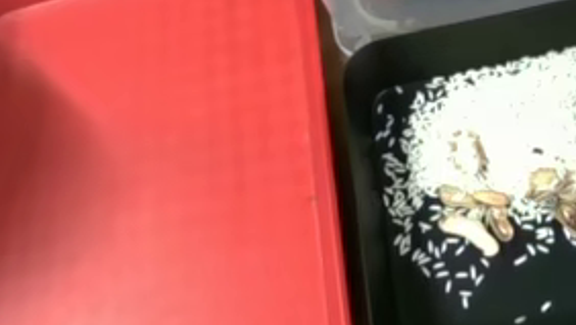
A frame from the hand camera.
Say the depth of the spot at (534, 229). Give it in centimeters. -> Roughly 35.3 cm.
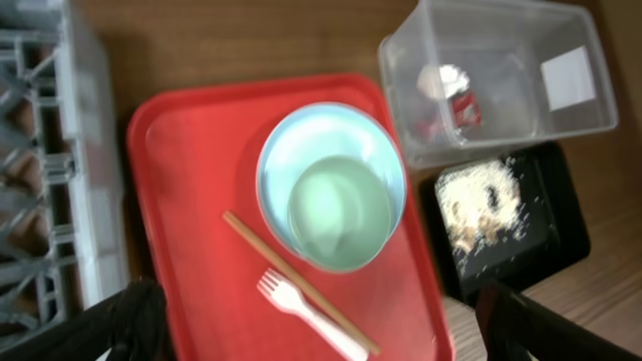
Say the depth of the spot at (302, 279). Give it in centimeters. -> Roughly 36.0 cm.
